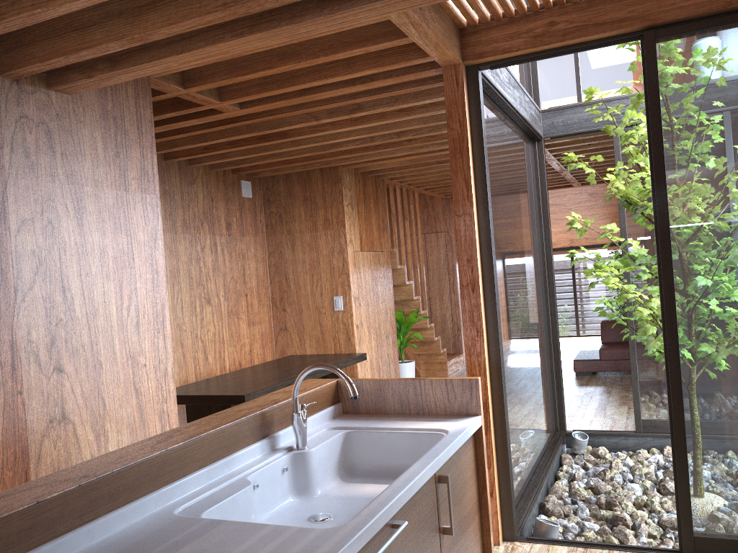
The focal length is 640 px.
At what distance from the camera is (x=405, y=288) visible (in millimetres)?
7056

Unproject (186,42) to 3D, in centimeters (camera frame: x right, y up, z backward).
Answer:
(-63, 78, -209)

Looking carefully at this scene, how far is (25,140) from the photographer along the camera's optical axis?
2.24 meters

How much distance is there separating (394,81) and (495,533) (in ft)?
7.42

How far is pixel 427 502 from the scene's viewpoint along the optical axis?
176cm

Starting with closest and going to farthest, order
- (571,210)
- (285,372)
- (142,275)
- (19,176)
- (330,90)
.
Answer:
(19,176)
(142,275)
(330,90)
(285,372)
(571,210)

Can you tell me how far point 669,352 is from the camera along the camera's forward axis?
8.96 ft

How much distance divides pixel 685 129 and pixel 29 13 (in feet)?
7.98

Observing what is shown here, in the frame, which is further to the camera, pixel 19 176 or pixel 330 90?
pixel 330 90

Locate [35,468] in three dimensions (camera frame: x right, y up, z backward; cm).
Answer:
(-117, -64, -218)

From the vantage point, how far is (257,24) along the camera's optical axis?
1.98 m

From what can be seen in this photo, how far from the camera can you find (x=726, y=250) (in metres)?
2.65

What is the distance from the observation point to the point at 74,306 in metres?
2.38

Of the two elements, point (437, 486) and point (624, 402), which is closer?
point (437, 486)

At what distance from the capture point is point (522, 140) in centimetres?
446

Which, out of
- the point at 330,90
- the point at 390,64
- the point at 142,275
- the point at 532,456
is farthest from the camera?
the point at 532,456

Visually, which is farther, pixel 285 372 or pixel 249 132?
pixel 285 372

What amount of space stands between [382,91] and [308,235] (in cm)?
247

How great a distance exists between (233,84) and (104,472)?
2374 millimetres

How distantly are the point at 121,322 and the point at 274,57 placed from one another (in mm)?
1345

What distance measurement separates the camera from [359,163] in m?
5.52

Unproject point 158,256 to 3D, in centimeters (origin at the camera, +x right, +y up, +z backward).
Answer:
(-97, 10, -280)

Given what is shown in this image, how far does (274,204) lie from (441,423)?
403 centimetres
